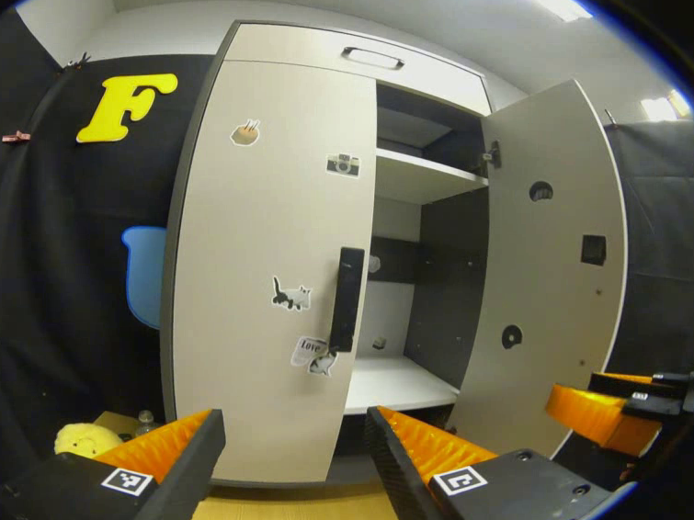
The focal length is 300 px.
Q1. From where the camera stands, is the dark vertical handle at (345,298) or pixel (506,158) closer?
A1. The dark vertical handle at (345,298)

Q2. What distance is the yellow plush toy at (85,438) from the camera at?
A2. 30.1 cm

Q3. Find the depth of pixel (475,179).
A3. 48.9 cm

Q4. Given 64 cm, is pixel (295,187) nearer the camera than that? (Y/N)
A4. Y

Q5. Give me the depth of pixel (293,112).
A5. 37.3 cm

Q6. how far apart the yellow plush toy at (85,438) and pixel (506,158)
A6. 101.1 cm

